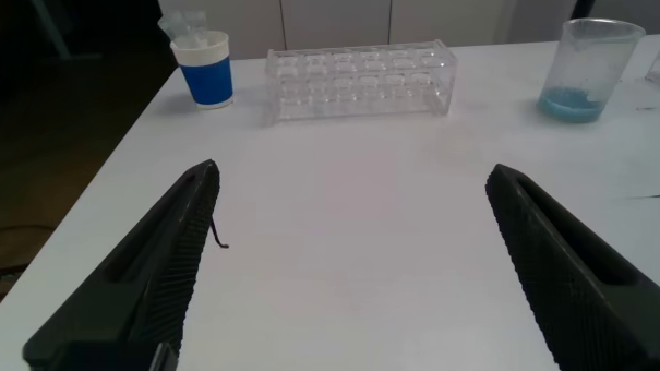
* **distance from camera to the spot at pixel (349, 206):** 350 millimetres
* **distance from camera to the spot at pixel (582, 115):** 441 millimetres
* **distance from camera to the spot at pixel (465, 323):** 256 millimetres
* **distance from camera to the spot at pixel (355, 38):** 1339 millimetres
